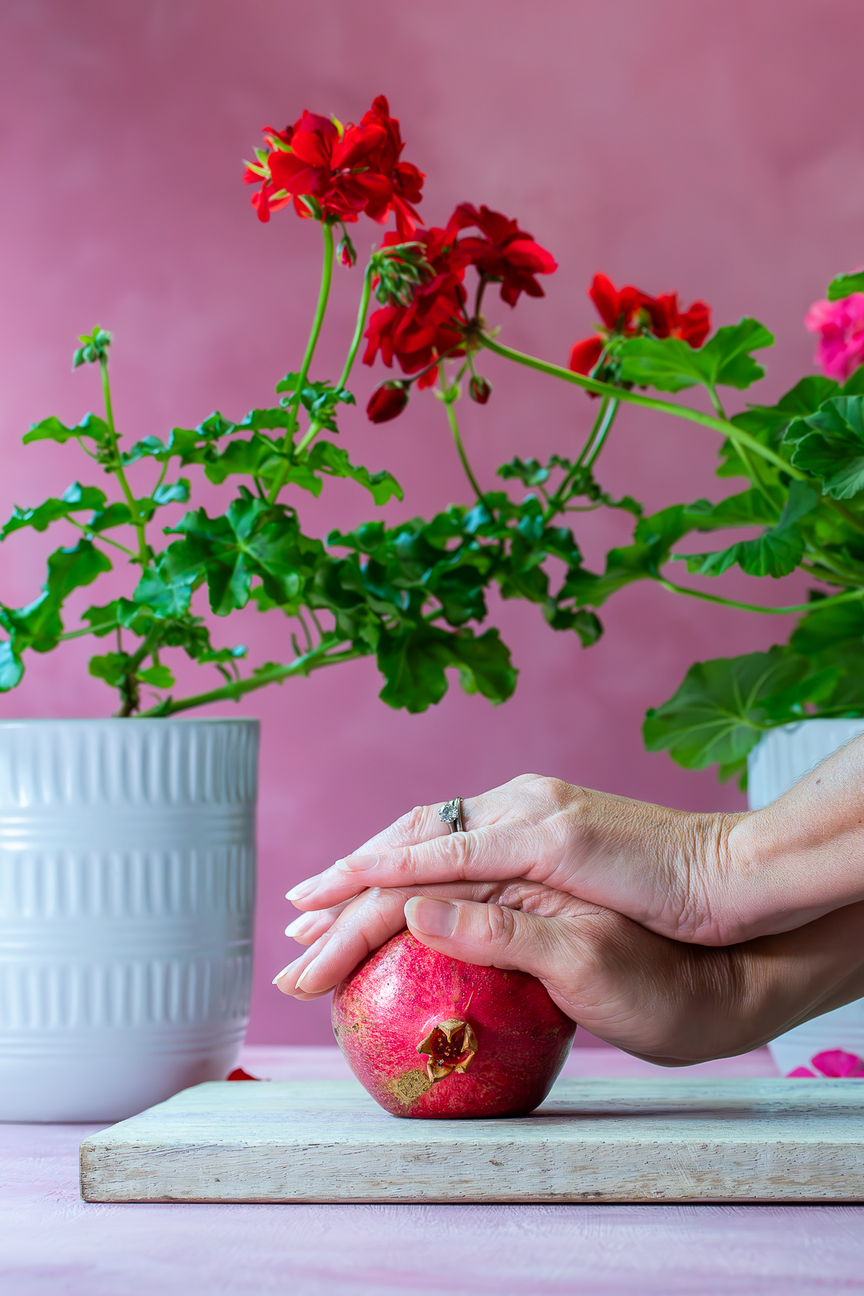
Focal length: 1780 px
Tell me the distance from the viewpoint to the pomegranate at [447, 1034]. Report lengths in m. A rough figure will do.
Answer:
approximately 0.56 m
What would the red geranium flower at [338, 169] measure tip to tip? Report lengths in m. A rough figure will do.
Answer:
approximately 0.07 m
